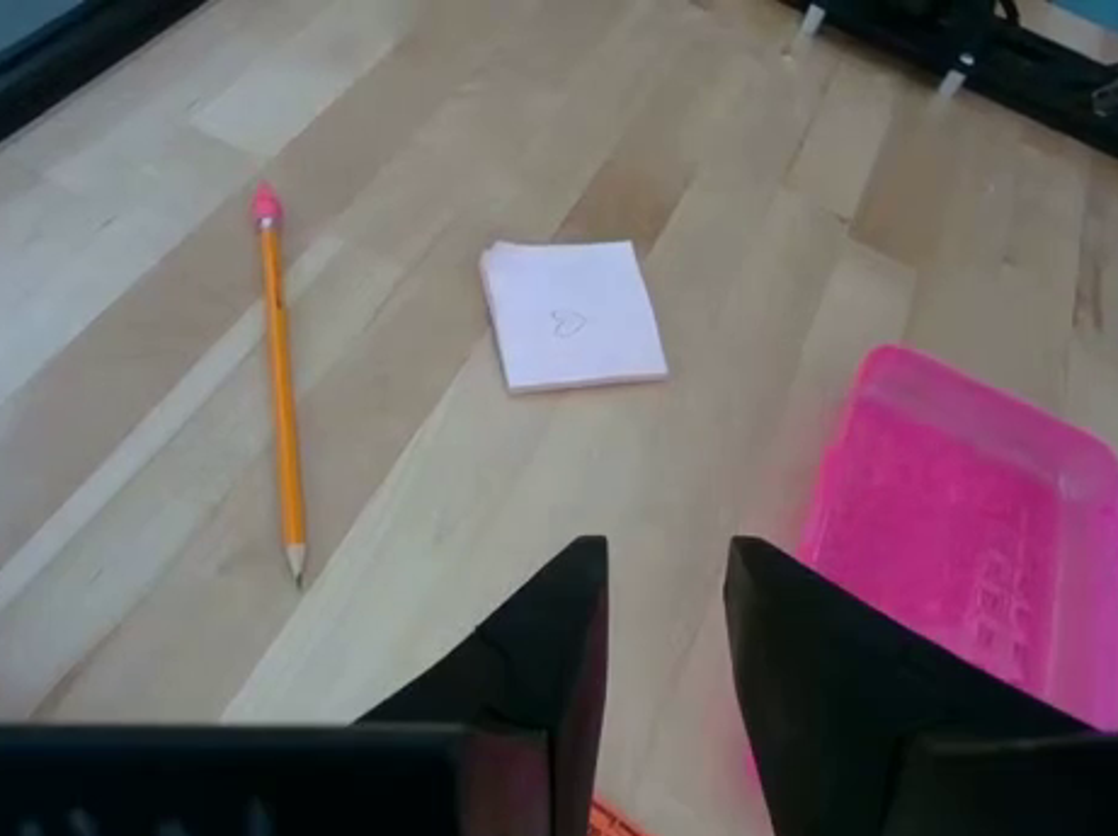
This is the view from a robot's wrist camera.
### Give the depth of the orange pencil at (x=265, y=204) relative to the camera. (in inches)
14.6

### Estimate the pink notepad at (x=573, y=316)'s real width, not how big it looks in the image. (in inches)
3.0

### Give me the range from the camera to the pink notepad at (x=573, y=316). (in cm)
37.0

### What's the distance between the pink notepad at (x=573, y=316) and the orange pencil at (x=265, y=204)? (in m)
0.155

